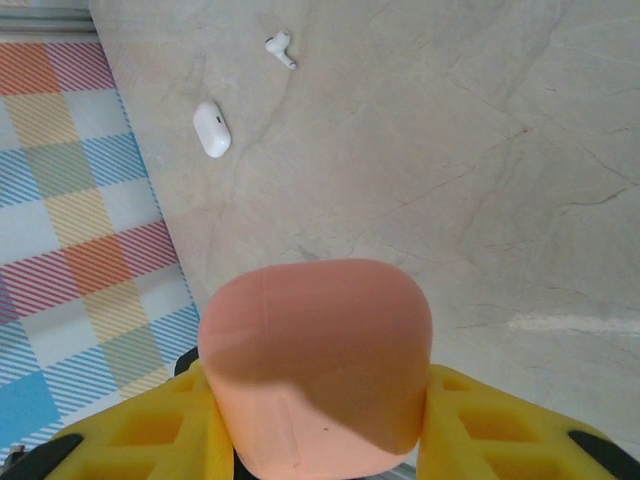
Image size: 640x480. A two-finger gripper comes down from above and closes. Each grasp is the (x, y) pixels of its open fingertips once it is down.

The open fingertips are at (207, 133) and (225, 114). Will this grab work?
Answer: Yes

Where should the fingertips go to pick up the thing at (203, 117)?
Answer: [[211, 91], [219, 162]]

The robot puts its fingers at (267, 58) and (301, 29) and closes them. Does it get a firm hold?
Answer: Yes

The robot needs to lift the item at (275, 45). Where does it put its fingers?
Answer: [[265, 56], [304, 31]]

